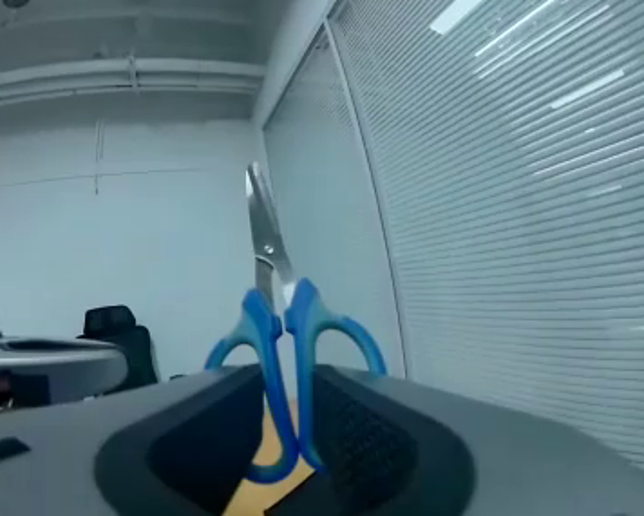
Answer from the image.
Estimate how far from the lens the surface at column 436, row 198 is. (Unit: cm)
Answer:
80.9 cm
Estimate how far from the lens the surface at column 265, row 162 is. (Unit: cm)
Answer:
204.5 cm
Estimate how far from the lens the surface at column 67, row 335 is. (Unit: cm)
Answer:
144.5 cm
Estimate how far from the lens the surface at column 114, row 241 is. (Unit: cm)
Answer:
164.3 cm
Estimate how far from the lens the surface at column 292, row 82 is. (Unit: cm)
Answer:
147.1 cm
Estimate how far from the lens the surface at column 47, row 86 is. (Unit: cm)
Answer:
108.2 cm
